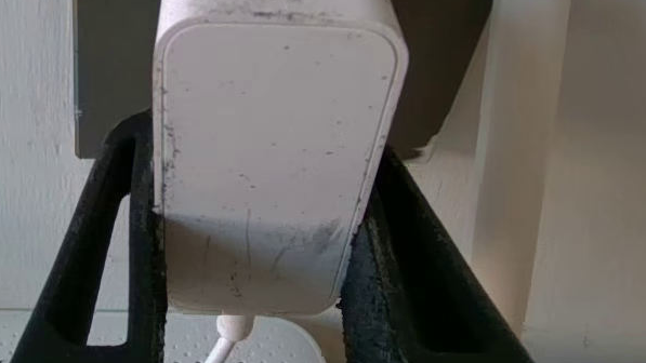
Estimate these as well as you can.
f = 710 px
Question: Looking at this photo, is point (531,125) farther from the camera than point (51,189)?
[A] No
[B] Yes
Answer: A

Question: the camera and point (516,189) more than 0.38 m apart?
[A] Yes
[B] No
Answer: B

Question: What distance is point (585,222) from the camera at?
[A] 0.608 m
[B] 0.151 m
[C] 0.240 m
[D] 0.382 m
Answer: C

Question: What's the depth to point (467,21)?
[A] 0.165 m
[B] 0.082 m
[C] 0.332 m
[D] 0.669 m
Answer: A

